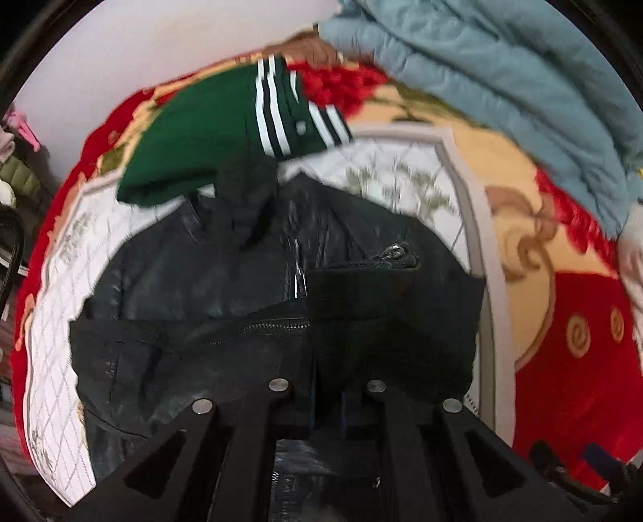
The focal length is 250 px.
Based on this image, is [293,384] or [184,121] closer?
[293,384]

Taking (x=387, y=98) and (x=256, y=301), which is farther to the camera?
(x=387, y=98)

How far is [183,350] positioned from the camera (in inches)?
8.15

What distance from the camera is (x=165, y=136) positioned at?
0.293 m

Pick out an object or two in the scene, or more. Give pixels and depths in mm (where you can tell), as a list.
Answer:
- quilted white mat [60,321]
- black jacket [281,289]: 227 mm

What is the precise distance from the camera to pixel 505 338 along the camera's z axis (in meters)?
0.198

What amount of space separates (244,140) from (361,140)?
16.9 cm

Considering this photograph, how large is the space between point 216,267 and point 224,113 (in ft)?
0.796

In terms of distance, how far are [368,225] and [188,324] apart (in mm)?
209

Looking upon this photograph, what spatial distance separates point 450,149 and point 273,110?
0.893ft

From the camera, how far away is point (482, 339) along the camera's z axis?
20.2 centimetres

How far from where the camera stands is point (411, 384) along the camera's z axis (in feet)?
0.568

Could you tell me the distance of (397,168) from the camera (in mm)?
298

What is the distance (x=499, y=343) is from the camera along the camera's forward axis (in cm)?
19.7

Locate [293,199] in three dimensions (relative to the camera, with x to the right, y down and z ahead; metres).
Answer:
(-0.032, -0.081, 0.261)

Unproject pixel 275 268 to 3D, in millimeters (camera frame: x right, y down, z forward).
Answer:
(-46, -4, 236)

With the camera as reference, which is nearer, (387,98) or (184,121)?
(184,121)

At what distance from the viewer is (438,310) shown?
204mm
